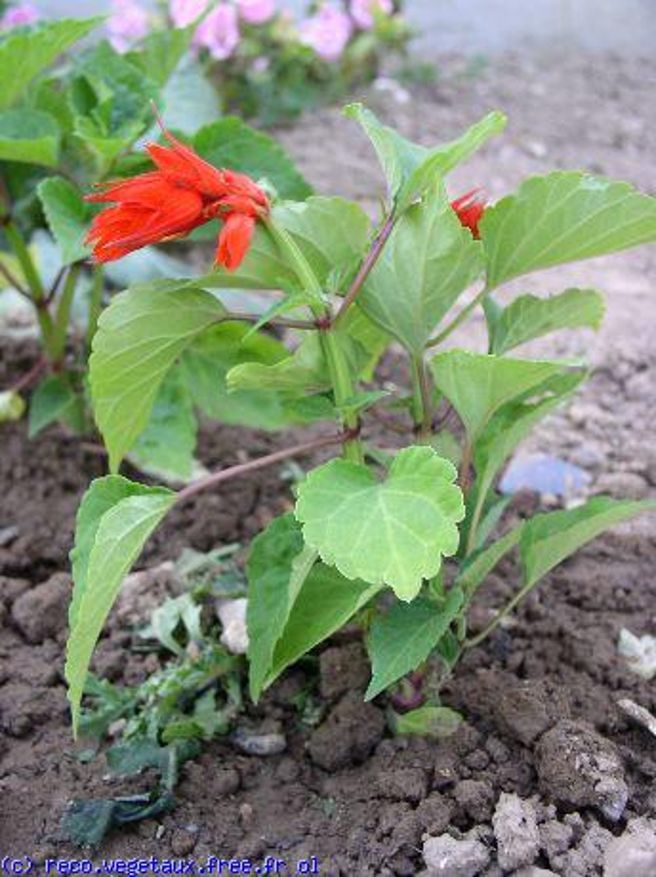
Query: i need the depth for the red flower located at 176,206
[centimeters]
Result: Roughly 47.4cm
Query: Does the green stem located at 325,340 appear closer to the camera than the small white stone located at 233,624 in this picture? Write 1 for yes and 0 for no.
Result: 1
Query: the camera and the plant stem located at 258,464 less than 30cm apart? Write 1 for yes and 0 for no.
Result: 0
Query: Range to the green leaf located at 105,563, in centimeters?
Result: Roughly 48.6cm
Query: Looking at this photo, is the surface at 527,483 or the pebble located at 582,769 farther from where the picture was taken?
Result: The surface at 527,483
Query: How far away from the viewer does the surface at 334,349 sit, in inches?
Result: Roughly 20.1in
